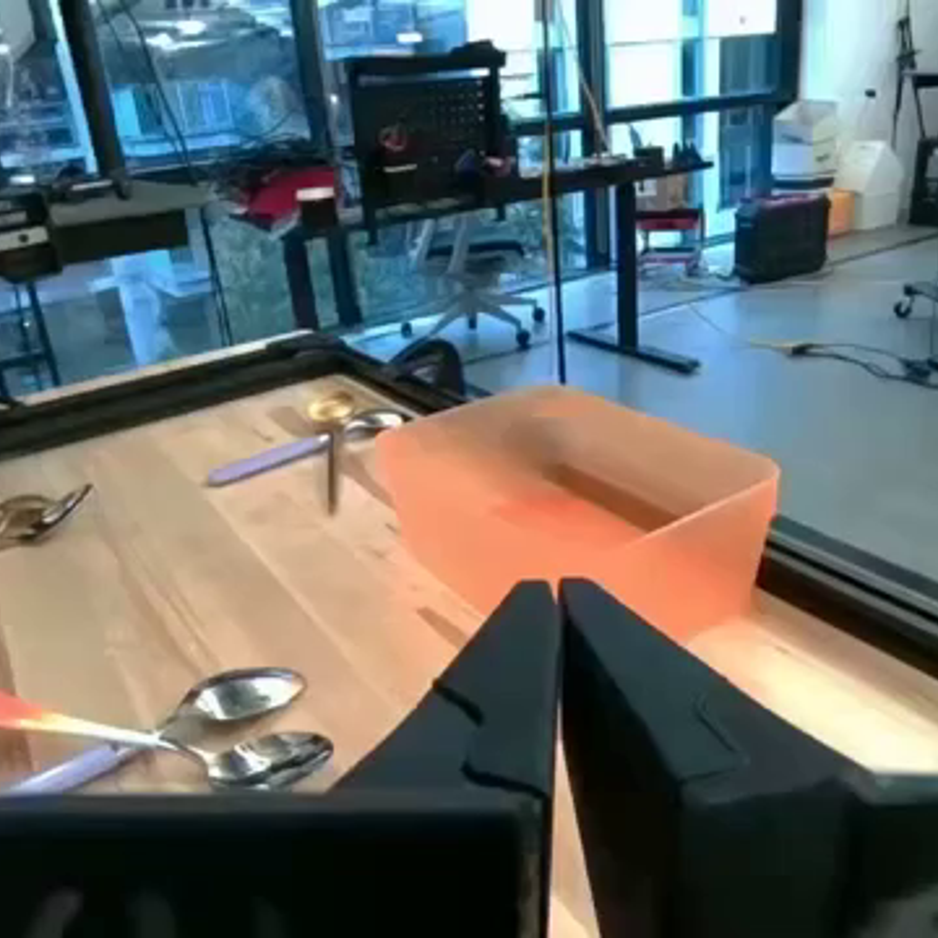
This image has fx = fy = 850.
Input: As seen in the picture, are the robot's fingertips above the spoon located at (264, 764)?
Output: yep
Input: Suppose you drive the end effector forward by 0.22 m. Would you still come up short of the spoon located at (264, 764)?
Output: nope
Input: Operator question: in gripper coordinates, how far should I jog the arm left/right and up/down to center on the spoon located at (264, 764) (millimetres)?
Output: 94 mm left; 170 mm down
